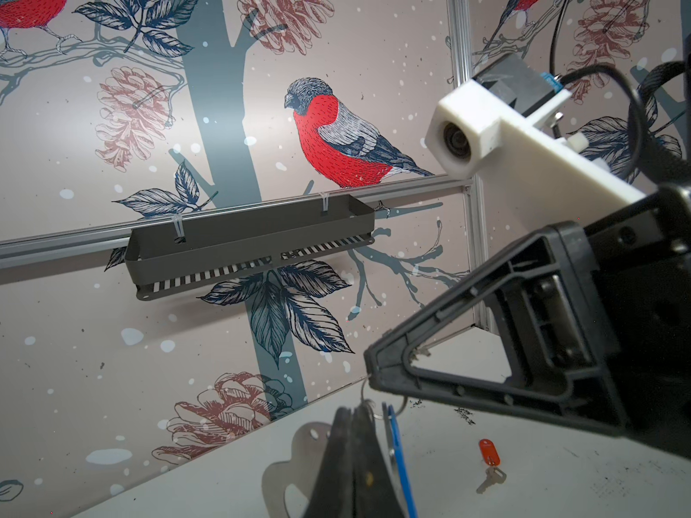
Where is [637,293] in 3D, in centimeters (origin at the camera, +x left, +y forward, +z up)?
(-10.0, 9.9, -1.1)

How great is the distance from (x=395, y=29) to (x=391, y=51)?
5.0 cm

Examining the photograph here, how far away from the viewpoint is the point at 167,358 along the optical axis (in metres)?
0.575

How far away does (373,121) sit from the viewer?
0.712m

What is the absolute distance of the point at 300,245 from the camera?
0.499 m

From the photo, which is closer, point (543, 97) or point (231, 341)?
point (543, 97)

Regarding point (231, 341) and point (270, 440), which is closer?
point (270, 440)

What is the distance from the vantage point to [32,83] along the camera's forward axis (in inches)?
18.02

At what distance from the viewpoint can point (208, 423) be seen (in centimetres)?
61.2

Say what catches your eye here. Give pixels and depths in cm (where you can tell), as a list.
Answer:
- thin wire ring (363, 394)
- red tag (489, 452): 46.9 cm
- blue tag (397, 448)

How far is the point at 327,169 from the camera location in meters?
0.676

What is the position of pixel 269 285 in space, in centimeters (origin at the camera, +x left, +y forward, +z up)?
(16.7, 65.0, -5.5)

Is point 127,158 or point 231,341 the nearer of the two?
point 127,158

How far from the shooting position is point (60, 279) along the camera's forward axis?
49.4cm

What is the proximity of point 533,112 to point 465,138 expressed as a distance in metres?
0.033

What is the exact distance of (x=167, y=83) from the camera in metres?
0.535

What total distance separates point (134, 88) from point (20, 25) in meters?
0.152

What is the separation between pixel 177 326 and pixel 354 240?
0.381 metres
